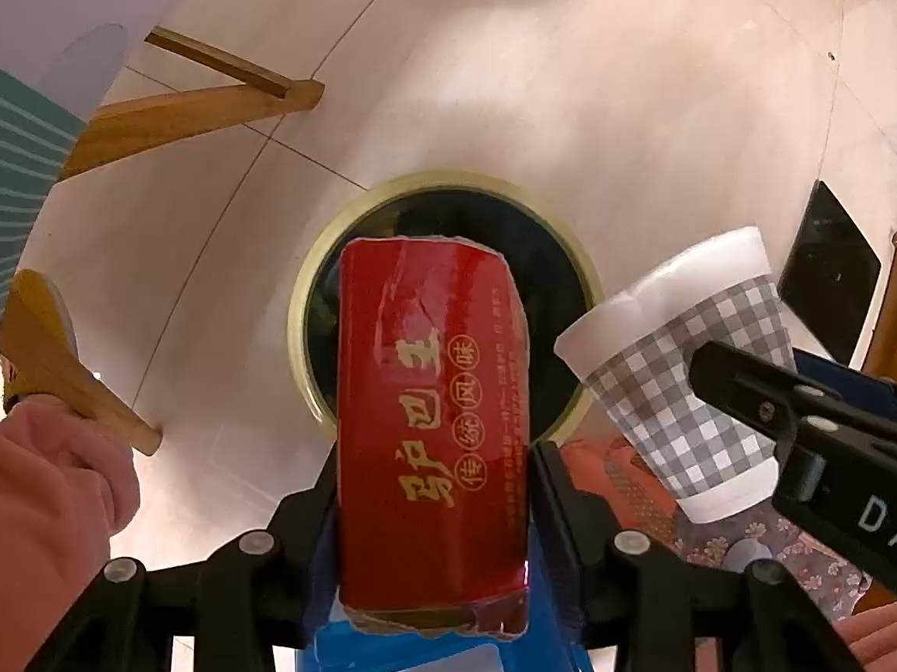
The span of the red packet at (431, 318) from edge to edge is 0.043 m.
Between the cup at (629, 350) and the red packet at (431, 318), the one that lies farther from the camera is the cup.
